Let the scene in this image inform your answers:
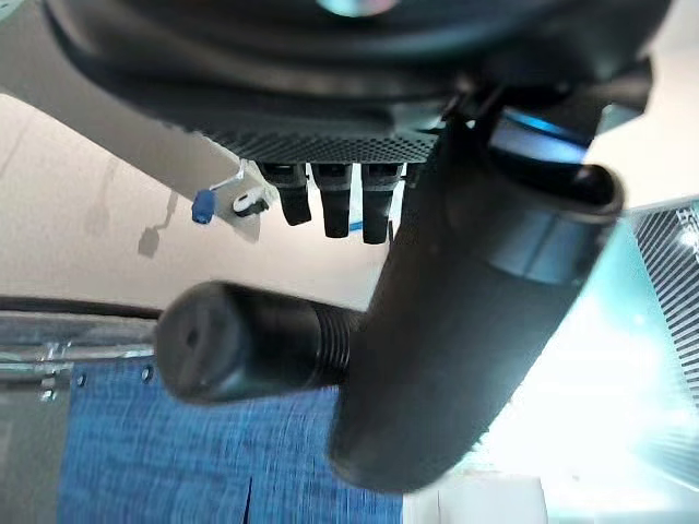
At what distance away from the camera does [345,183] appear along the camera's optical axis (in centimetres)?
14.7

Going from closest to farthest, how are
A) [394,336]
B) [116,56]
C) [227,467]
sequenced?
[116,56] < [394,336] < [227,467]

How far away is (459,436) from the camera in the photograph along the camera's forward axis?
0.241 ft

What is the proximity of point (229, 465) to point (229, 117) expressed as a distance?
291 mm

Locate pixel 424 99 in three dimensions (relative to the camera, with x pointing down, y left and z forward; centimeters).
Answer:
(-2.7, -0.9, 5.1)

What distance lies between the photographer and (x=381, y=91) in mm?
49

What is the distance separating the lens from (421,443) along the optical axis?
7.6 cm

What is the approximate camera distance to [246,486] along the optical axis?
0.839ft

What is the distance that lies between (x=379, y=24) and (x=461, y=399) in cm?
6.5

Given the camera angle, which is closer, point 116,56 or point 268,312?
point 116,56

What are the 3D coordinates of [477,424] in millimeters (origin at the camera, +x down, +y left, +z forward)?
(32, -24, 72)

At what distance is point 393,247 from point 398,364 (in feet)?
0.08

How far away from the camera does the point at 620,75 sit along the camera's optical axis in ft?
0.16

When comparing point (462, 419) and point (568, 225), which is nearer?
point (568, 225)

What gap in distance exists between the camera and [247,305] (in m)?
0.07

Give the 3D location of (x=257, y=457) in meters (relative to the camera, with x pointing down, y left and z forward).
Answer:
(0.142, 0.085, 0.259)

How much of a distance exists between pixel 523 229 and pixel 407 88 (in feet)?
0.09

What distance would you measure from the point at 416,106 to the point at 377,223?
0.12 metres

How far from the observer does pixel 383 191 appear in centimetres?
15.0

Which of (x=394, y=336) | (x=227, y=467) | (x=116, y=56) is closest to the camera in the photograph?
(x=116, y=56)

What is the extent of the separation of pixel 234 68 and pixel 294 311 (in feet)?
0.17

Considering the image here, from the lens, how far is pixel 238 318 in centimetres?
7.2
